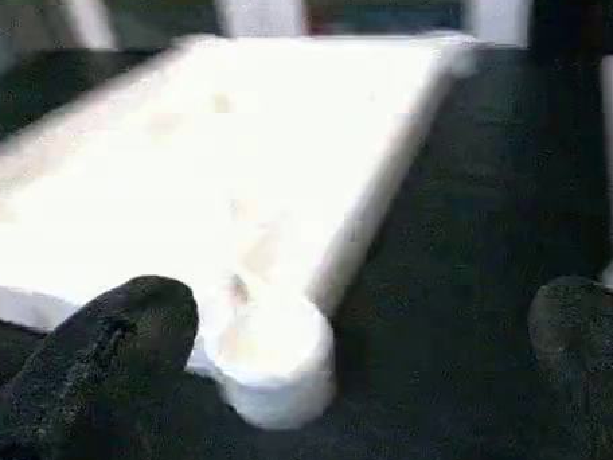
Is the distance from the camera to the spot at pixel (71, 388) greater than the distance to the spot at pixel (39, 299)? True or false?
false
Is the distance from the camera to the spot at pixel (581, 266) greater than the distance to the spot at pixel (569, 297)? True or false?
true
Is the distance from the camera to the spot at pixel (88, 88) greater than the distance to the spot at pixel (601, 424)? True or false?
true
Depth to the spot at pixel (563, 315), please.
about 85mm
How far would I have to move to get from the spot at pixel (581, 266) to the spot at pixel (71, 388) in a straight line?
about 356mm
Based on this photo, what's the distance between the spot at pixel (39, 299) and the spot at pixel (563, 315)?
about 353mm
